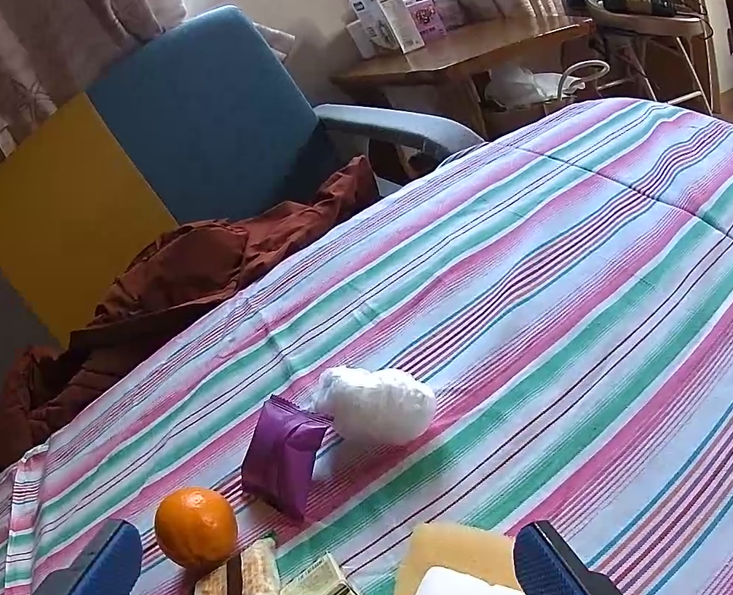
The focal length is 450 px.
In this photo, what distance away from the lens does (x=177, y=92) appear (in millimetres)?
825

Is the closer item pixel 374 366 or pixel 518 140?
pixel 374 366

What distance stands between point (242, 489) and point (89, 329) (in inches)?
15.78

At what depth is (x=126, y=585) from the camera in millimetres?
81

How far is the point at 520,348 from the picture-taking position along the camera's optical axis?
0.27 m

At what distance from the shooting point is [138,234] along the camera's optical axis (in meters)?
0.86

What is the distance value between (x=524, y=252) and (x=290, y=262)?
0.771 feet

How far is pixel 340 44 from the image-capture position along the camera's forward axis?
119.1 cm

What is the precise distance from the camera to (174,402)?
35.9cm

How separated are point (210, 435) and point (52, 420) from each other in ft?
1.13

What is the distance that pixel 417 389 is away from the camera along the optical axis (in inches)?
9.11

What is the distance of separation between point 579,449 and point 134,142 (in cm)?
94.1

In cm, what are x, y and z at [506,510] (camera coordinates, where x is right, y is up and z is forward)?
(7.0, -10.0, 19.1)

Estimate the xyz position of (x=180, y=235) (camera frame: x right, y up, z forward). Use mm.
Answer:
(-260, 98, 601)

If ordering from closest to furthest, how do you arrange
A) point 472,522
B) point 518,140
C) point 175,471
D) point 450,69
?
point 472,522, point 175,471, point 518,140, point 450,69

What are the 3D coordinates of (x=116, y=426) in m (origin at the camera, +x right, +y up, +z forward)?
(-0.240, -0.115, 0.368)

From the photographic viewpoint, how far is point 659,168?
13.94 inches

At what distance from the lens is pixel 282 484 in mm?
232

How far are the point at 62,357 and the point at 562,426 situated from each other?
0.62 metres

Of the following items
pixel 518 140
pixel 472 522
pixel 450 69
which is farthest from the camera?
pixel 450 69

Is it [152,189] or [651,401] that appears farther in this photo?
[152,189]

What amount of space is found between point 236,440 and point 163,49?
35.42 inches

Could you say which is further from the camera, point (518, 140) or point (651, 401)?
point (518, 140)
